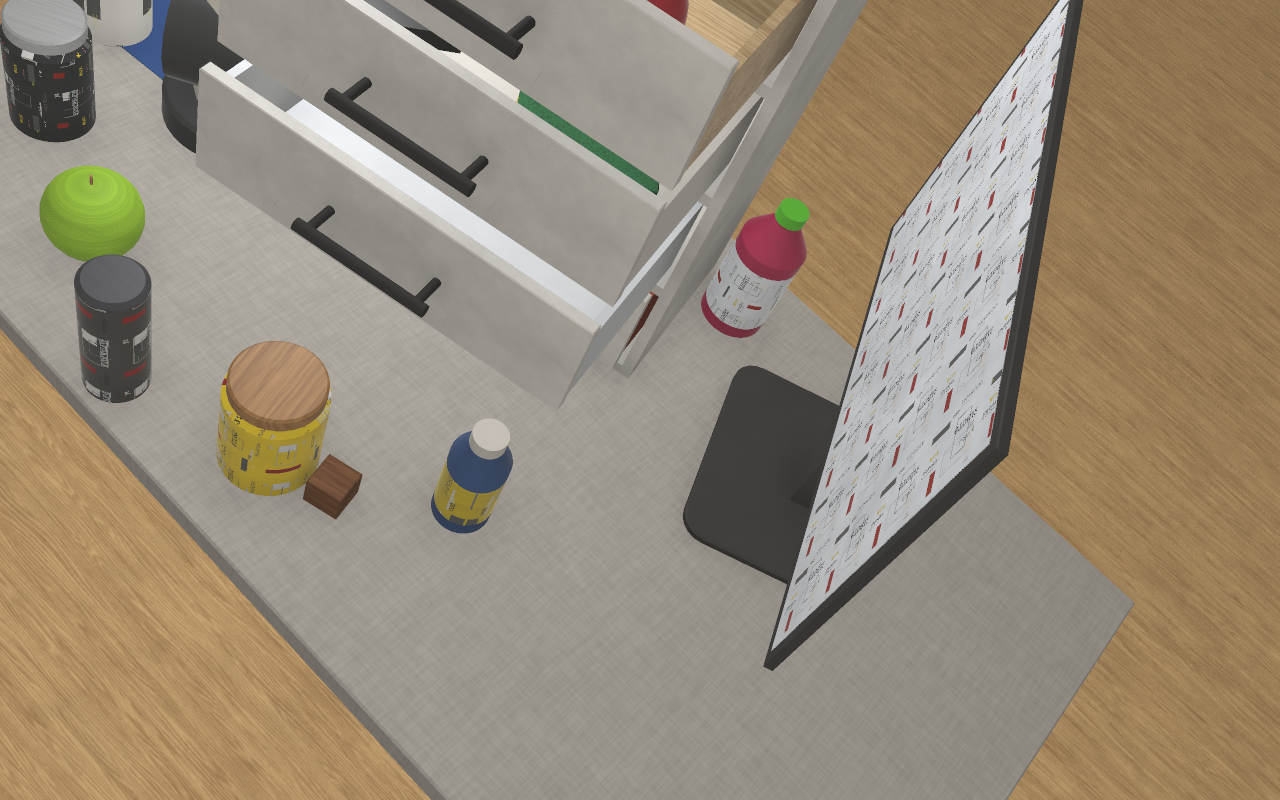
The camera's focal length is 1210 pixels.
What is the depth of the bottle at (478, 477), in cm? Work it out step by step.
Actual span ≈ 5.0 cm
Opposite edges: (445, 462), (502, 488)
Span in the image = √((502 − 445)² + (488 − 462)²) = 63 px
Depth = focal length × actual span ÷ span in the image = 1210 × 5.0 ÷ 63 = 96.0 cm
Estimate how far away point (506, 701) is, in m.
0.961
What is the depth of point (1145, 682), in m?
2.242
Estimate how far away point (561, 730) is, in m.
0.963
